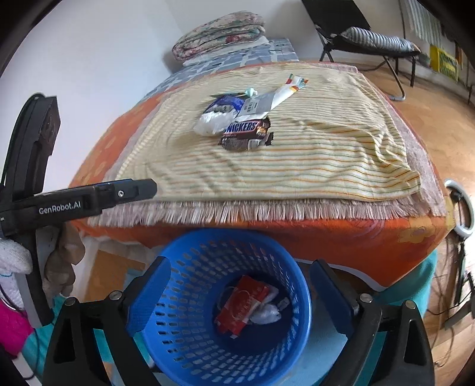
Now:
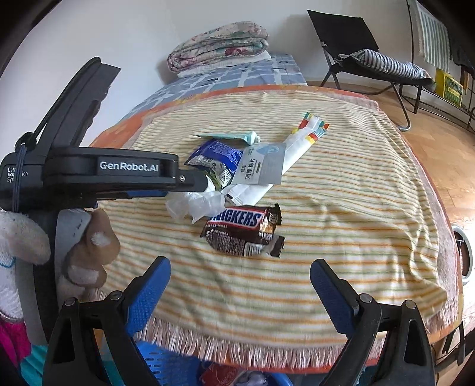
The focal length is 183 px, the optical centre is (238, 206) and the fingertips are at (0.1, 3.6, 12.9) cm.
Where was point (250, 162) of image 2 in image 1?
[250, 103]
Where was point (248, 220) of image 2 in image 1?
[249, 127]
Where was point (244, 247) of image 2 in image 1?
[248, 143]
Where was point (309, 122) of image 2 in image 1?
[292, 80]
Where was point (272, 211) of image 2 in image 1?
[265, 121]
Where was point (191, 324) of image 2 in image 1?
[211, 194]
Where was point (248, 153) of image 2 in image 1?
[248, 100]
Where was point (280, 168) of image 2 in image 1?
[270, 104]
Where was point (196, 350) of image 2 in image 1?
[213, 216]
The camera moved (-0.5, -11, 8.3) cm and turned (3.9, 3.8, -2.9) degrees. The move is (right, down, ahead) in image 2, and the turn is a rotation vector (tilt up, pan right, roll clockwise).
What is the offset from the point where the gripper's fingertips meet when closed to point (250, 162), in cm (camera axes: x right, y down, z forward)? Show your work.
Match in image 1: (250, 103)
Lens distortion: too large to triangulate
Depth ≈ 22.9 cm
Right of the camera = (x - centre x) · depth / focal length = (250 - 238) · 22.9 / 183 = 1.5 cm
Down from the camera = (y - centre y) · depth / focal length = (162 - 206) · 22.9 / 183 = -5.5 cm
Offset = (right, down, depth) - fingertips = (1.5, -5.5, 22.9) - (0.1, 3.6, 12.9) = (1.4, -9.1, 10.0) cm
Between the fingers? no
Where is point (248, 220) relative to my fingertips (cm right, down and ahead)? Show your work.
Match in image 1: (249, 127)
Lens distortion: too large to triangulate
Depth ≈ 17.2 cm
Right of the camera = (x - centre x) · depth / focal length = (248 - 238) · 17.2 / 183 = 0.9 cm
Down from the camera = (y - centre y) · depth / focal length = (220 - 206) · 17.2 / 183 = 1.3 cm
Offset = (right, down, depth) - fingertips = (0.9, 1.3, 17.2) - (0.1, 3.6, 12.9) = (0.8, -2.3, 4.3) cm
Between the fingers? no
